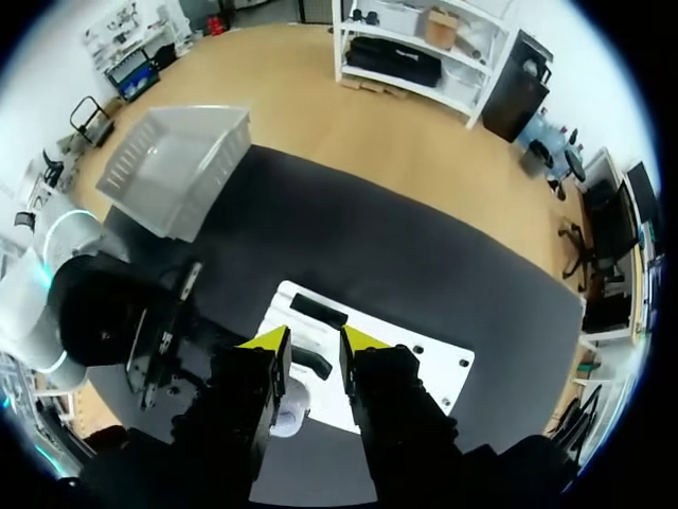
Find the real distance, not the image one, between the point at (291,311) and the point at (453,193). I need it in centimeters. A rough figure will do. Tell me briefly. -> As the crow flies, the point at (291,311) to the point at (453,193) is 128 centimeters.
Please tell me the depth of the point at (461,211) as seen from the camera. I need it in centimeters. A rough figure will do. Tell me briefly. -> The range from the camera to the point at (461,211) is 113 centimeters.
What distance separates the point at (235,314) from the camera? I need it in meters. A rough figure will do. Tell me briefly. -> Looking through the camera, the point at (235,314) is about 0.28 meters away.
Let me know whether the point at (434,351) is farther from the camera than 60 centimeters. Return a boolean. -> false
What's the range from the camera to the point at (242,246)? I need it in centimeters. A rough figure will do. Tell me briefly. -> The depth of the point at (242,246) is 31 centimeters.
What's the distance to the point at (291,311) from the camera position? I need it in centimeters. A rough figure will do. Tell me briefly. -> The z-distance from the camera to the point at (291,311) is 27 centimeters.
